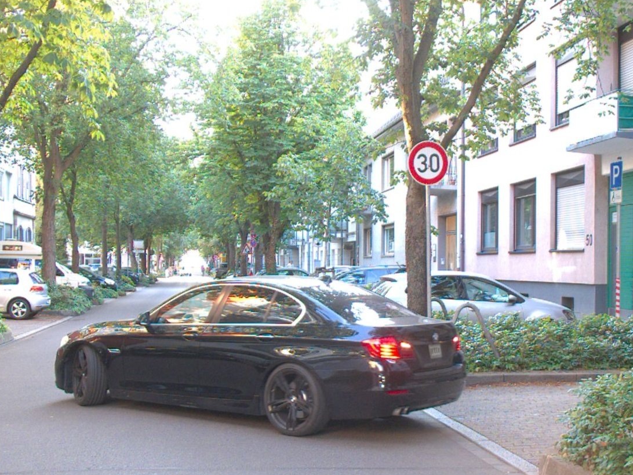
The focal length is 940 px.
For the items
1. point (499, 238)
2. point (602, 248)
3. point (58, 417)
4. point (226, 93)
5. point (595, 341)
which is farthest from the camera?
point (226, 93)

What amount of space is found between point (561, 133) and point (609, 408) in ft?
60.3

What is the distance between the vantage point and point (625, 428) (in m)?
6.02

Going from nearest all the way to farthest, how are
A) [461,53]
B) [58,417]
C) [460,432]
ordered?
[460,432] < [58,417] < [461,53]

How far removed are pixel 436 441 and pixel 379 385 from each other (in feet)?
2.45

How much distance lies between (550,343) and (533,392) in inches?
66.9

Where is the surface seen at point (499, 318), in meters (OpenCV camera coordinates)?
(2.89, 1.20, 14.69)

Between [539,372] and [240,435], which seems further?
[539,372]

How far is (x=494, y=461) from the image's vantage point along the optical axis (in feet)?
25.4

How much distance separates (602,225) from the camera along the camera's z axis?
21681 millimetres

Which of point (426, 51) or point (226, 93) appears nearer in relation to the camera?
point (426, 51)

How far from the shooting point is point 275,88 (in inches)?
1417

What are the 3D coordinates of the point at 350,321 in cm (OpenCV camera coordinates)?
(31, 73, 858)

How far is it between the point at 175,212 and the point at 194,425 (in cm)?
7011

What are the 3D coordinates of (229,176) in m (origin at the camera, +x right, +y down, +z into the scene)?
(-4.52, -3.00, 48.69)

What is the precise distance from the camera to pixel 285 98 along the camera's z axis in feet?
129

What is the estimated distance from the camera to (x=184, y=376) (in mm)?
9558

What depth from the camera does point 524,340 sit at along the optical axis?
43.0 feet

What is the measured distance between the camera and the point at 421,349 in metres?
8.69

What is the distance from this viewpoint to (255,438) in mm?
8486

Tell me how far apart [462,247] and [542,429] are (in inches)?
920

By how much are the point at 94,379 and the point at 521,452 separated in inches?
188

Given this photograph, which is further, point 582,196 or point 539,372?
point 582,196
